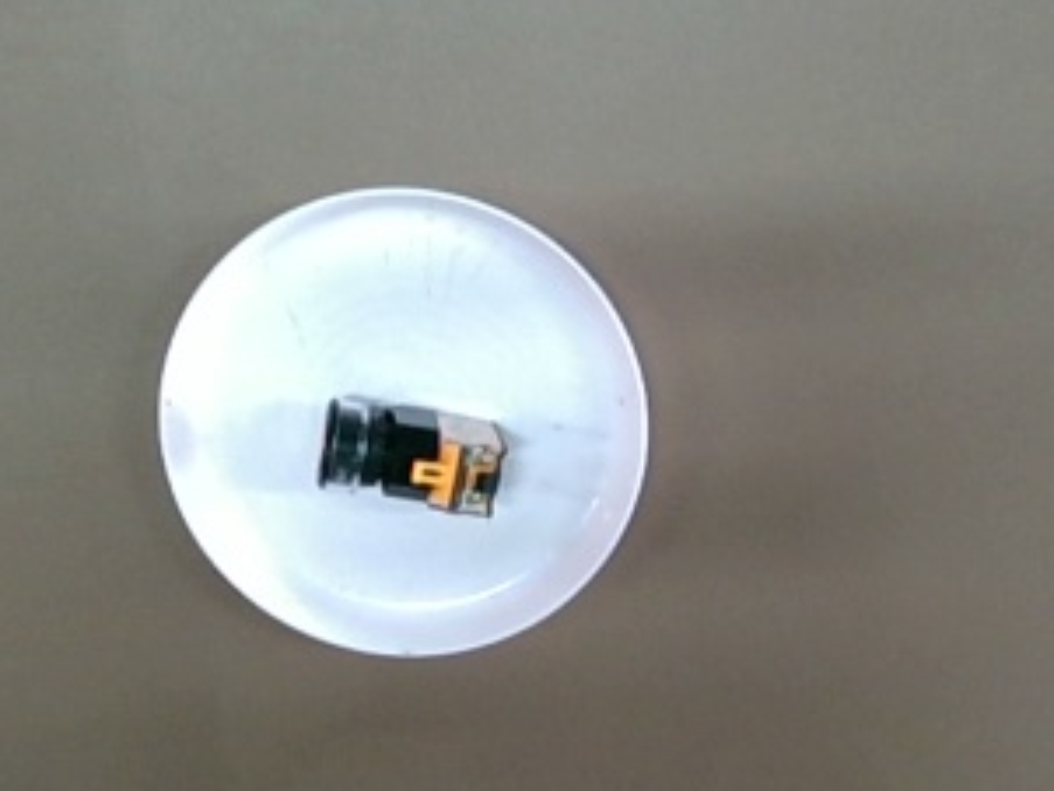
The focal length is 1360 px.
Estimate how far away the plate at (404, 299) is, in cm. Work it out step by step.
Actual span ≈ 18.5 cm
Edge pixels: (162, 423), (646, 423)
Apparent span = 646 - 162 = 484 px
Depth = focal length × actual span / apparent span = 1360 × 18.5 / 484 = 52.0 cm
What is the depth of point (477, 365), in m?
0.527
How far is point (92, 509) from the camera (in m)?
0.543
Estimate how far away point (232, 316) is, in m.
0.511
